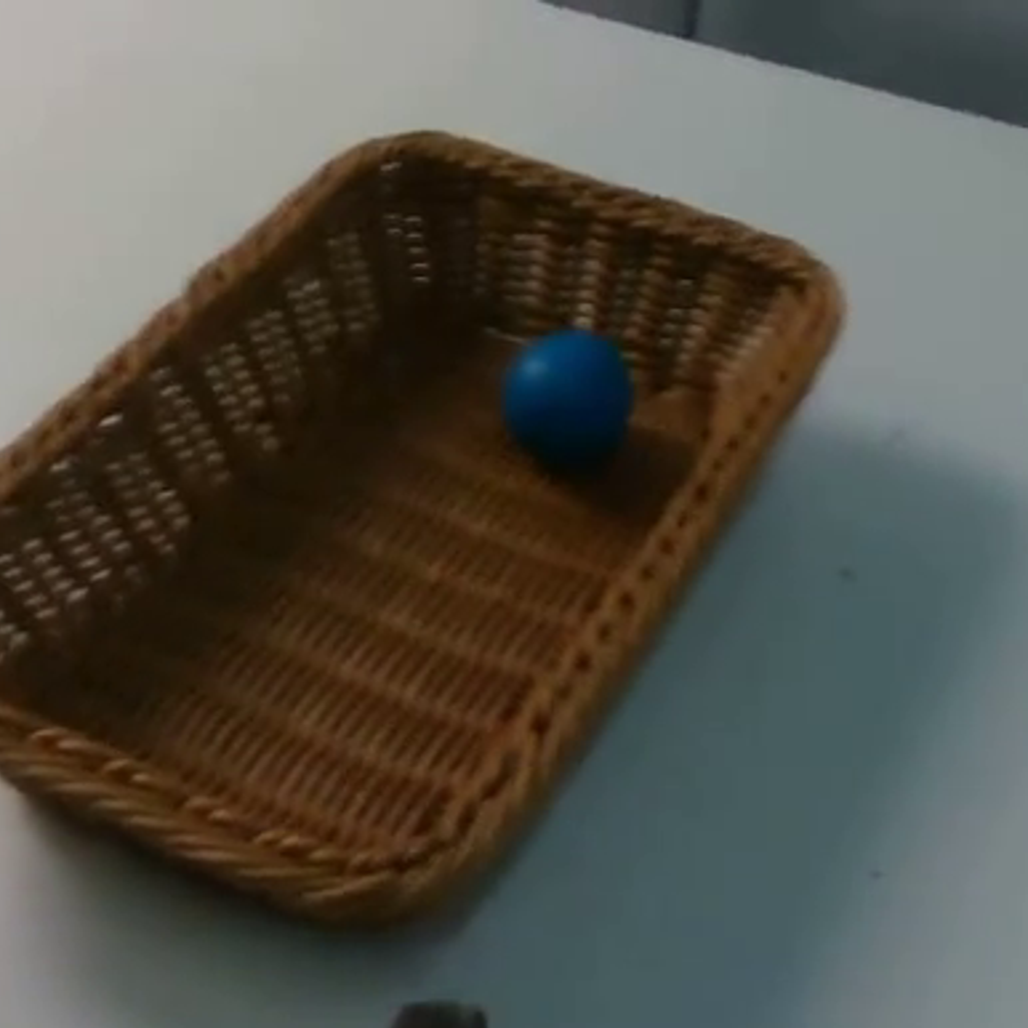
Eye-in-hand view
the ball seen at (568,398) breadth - 42 mm
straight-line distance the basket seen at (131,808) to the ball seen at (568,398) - 219 mm
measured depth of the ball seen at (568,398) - 541 mm
